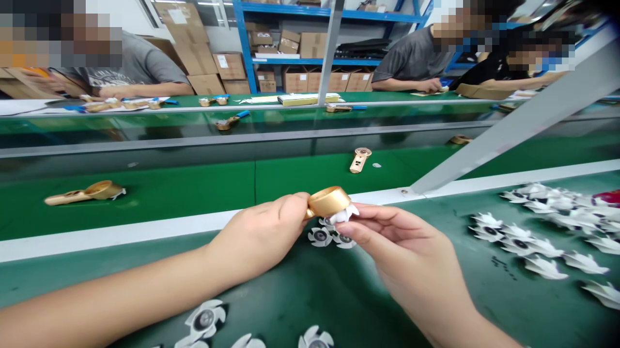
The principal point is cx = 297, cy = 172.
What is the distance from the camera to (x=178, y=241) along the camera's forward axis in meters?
0.220

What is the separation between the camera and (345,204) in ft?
0.481

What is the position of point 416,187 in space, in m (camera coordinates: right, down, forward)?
(0.251, 0.042, 0.316)

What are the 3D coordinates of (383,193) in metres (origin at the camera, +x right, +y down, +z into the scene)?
(0.183, 0.058, 0.318)

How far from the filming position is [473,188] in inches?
13.25

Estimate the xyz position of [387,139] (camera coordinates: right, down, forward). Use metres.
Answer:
(0.941, -0.451, 1.562)

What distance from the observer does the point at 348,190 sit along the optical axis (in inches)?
13.58

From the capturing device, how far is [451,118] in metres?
1.665

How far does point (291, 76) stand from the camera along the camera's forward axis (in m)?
1.781

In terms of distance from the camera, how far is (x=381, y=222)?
0.171 metres

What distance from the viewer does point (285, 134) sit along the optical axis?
2.978ft

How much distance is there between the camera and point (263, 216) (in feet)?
0.490
